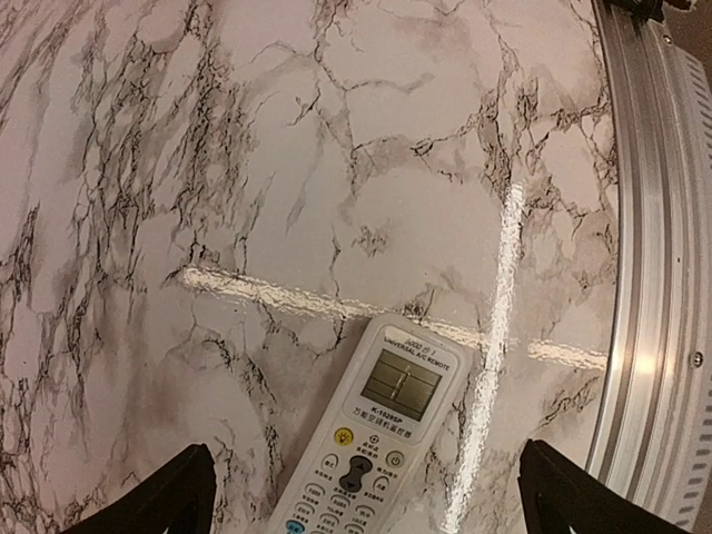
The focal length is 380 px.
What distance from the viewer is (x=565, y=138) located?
0.654ft

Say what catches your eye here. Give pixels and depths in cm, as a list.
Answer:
- metal rail [651,278]: 18.6 cm
- remote control [373,439]: 15.3 cm

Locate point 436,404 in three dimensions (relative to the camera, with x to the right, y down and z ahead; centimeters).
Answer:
(3.2, 5.6, 15.5)

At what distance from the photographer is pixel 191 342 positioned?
18.1 cm

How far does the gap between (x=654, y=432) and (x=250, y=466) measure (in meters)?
0.240

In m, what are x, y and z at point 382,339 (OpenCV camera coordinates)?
(0.008, 0.028, 0.160)

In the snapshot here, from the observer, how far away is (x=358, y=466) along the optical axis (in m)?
0.149

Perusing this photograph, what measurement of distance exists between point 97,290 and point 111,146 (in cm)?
9.5

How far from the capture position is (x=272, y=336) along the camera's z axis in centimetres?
18.2

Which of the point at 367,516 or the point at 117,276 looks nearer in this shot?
the point at 367,516

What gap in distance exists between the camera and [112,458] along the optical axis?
0.558 feet

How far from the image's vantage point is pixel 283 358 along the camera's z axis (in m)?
0.180

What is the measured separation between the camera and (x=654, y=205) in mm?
193

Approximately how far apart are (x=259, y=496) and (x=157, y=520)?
125 millimetres

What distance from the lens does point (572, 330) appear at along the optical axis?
182 millimetres

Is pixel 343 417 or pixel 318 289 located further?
pixel 318 289

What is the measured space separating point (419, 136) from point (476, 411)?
150 mm

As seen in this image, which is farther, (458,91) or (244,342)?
(458,91)
